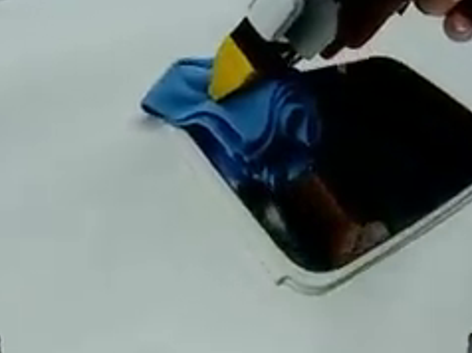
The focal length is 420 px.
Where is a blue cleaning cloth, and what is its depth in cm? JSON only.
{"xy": [260, 133], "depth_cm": 23.9}
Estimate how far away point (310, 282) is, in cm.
19.8
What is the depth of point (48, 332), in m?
0.172
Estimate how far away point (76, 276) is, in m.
0.196
